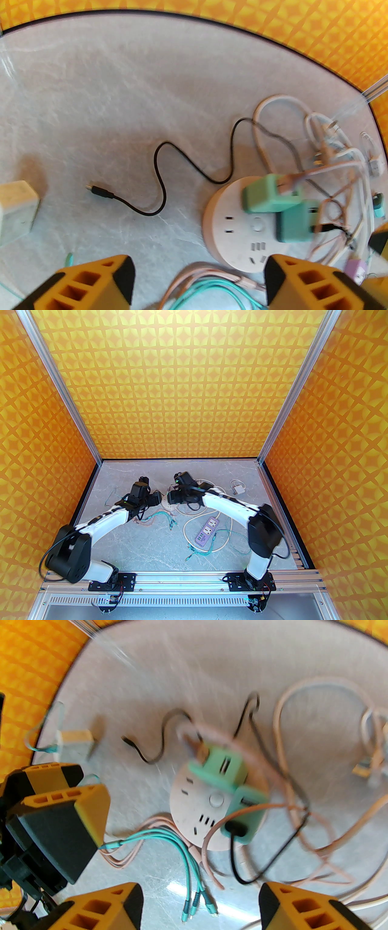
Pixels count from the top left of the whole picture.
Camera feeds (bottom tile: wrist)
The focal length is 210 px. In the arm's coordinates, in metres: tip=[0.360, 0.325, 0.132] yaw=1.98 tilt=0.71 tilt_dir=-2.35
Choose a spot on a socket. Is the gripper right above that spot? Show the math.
Socket: at (197, 813)
Going straight down, the gripper lands at: (235, 851)
Offset right in the image ≈ -0.034 m
Offset up in the image ≈ 0.041 m
Image right, in the arm's axes = (cos(yaw), sin(yaw)) = (cos(1.98), sin(1.98)) = (-0.398, 0.917)
Image up, in the arm's axes = (-sin(yaw), cos(yaw)) = (-0.917, -0.398)
Move = offset right × image right + offset up × image up = -0.034 × (-0.398, 0.917) + 0.041 × (-0.917, -0.398) = (-0.024, -0.047) m
Goal = tip + move = (0.360, 0.325) + (-0.024, -0.047) = (0.336, 0.278) m
Distance to move = √((-0.024)² + (-0.047)²) = 0.053 m
Lined up (within 0.02 m)? 0.053 ≥ 0.02, so no
